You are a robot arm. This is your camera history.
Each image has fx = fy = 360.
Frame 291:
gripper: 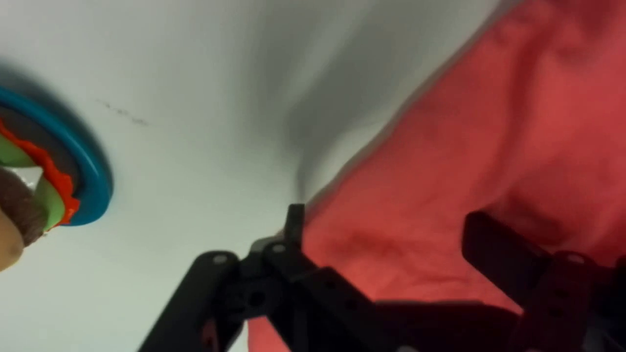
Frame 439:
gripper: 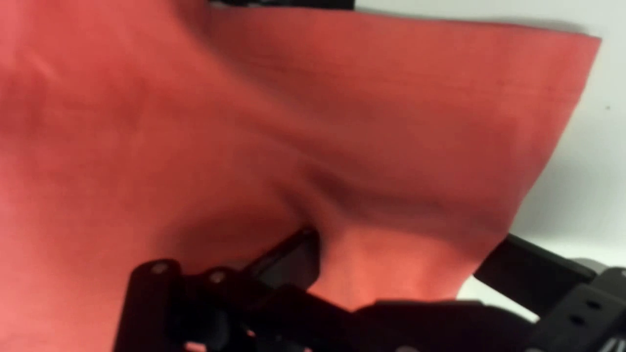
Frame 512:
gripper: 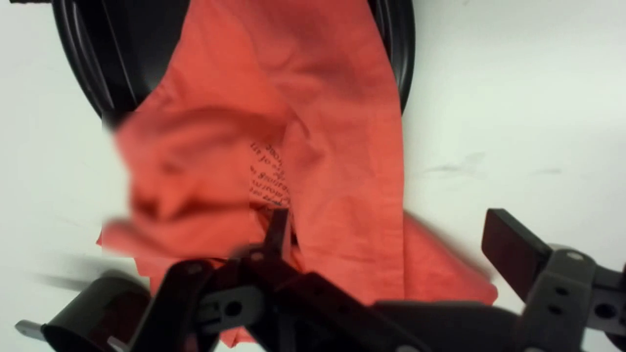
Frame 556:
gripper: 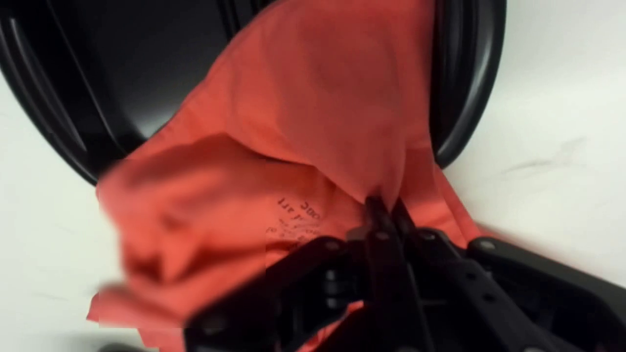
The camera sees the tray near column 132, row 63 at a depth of 0.215 meters.
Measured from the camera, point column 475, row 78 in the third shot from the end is 0.124 meters away.
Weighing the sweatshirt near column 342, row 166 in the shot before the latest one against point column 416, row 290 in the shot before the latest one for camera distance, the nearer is the sweatshirt near column 342, row 166 in the shot before the latest one.
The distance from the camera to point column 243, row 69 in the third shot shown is 0.270 meters.
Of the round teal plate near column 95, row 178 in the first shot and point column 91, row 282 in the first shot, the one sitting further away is point column 91, row 282 in the first shot.
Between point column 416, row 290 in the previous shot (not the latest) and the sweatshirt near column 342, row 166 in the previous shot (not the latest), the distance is 0.142 meters.
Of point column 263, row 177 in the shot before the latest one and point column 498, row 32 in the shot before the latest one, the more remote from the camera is point column 263, row 177 in the shot before the latest one.
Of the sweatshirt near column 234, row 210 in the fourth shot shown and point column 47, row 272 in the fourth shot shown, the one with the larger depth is point column 47, row 272 in the fourth shot shown.
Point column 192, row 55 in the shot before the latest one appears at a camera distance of 0.273 meters.
